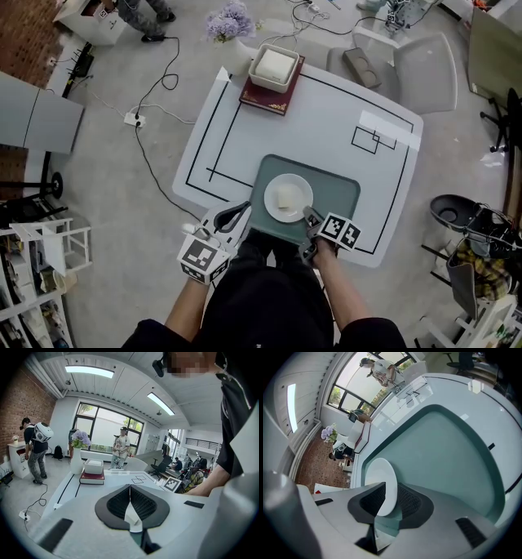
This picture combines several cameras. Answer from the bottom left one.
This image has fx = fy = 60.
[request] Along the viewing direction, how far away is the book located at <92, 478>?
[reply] 34.5 cm
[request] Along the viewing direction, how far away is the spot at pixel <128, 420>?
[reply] 303.3 cm
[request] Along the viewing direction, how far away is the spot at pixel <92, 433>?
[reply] 247.0 cm
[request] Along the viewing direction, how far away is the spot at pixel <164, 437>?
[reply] 409.8 cm
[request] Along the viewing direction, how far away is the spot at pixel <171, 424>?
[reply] 294.1 cm
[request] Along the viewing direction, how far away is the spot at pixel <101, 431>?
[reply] 264.6 cm
